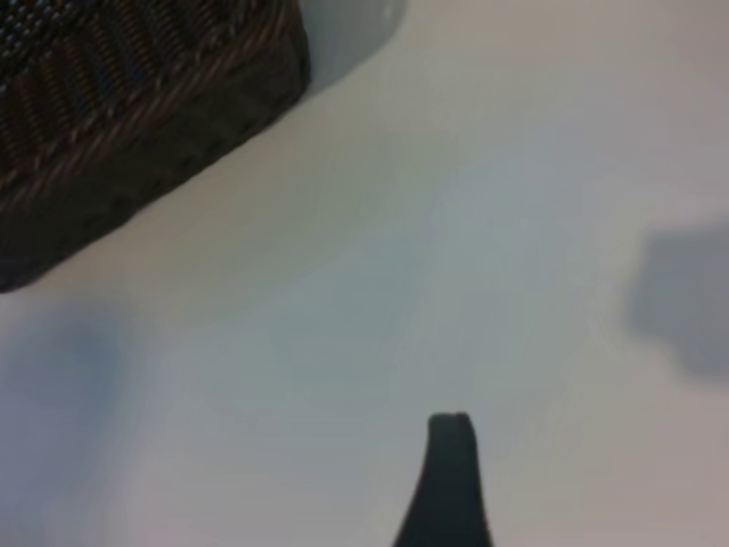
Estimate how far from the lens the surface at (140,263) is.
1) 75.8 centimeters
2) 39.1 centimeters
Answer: 2)
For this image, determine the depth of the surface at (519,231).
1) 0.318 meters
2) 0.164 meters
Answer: 1)
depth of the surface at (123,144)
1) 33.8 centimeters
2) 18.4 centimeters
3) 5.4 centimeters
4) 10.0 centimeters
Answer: 1)
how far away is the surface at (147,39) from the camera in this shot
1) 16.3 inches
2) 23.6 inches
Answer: 1)
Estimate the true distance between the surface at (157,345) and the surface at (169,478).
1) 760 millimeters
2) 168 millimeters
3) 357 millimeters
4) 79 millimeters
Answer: 4)
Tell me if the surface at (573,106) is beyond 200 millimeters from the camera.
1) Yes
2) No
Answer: 1)
